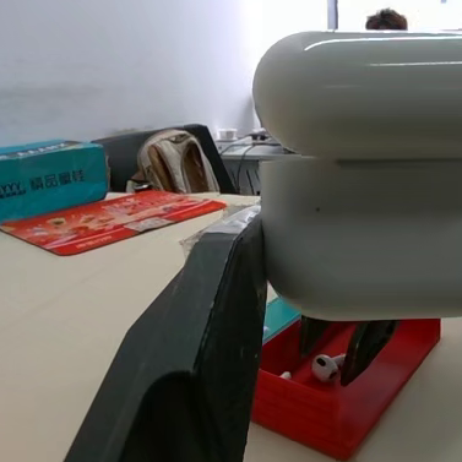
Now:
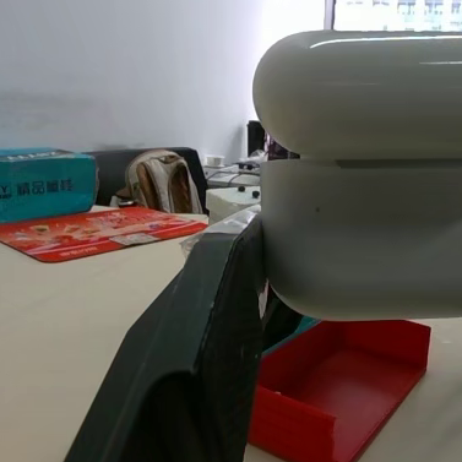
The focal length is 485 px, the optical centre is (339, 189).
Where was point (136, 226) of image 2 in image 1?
[150, 210]
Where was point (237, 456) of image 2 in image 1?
on the gripper
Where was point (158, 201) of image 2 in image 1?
[173, 182]
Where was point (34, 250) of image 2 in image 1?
[52, 244]
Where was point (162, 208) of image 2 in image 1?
[177, 189]
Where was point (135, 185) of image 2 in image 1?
[148, 168]
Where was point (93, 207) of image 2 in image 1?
[108, 195]
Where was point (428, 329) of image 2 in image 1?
hidden
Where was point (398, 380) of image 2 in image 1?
[411, 350]
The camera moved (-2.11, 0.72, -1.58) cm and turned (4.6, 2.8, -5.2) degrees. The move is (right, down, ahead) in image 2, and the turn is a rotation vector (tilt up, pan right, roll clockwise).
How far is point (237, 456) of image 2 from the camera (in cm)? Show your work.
In image 1: it moves with the camera, so can't triangulate
Depth by eye: about 7.2 cm
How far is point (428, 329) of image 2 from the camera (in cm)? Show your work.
In image 1: hidden, so can't triangulate
Depth by eye: about 37.5 cm
